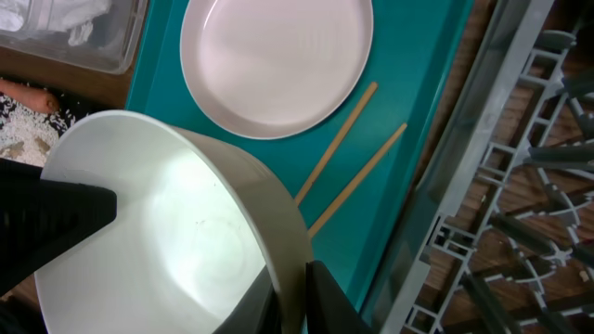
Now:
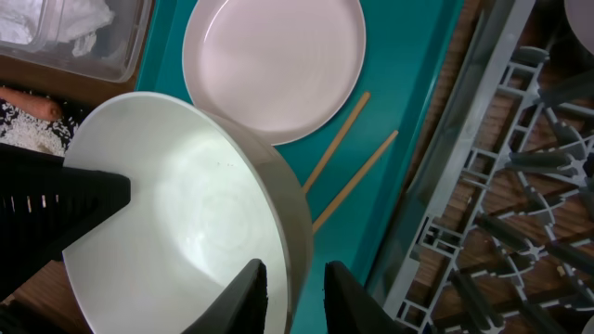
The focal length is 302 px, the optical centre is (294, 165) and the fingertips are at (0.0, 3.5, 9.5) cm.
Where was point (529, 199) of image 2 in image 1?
[550, 198]
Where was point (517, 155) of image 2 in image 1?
[538, 150]
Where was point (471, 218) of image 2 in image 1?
[485, 218]
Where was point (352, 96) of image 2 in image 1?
[357, 87]
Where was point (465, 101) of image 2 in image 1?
[482, 91]
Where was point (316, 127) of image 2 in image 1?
[320, 119]
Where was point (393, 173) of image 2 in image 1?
[401, 170]
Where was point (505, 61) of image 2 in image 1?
[527, 49]
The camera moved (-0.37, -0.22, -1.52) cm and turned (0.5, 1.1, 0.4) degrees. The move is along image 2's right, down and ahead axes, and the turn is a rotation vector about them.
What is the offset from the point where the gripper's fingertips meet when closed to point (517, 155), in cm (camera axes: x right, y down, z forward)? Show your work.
Match in image 1: (538, 150)
Lens distortion: small
With the camera's turn undone = (538, 150) rotated by (-0.5, -1.1, -0.4) degrees = (528, 151)
Disparity in x = 528 - 517 = 11 px
Pixels from centre = 528 - 294 = 234 px
Depth = (focal length * move right - pixels from centre * move ahead) / disparity = (302 * (-0.37) - 234 * (-1.52)) / 11 = (-111.74 - (-355.68)) / 11 = 243.94 / 11 = 22.2 cm
Right of the camera ≈ 16.6 cm
Down from the camera ≈ -0.8 cm
Offset = (right, down, depth) - fingertips = (16.6, -0.8, 22.2) - (0.0, 3.5, 9.5) = (16.6, -4.3, 12.7) cm
Between the fingers? no
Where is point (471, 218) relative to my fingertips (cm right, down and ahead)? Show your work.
Match in image 1: (485, 218)
Lens distortion: small
With the camera's turn undone = (485, 218) rotated by (-0.5, -1.1, -0.4) degrees = (478, 219)
Disparity in x = 478 - 471 = 7 px, too small to triangulate
Depth ≈ 24.3 cm
Right of the camera ≈ 14.4 cm
Down from the camera ≈ 4.3 cm
Offset = (right, down, depth) - fingertips = (14.4, 4.3, 24.3) - (0.0, 3.5, 9.5) = (14.4, 0.8, 14.8) cm
Between the fingers? no
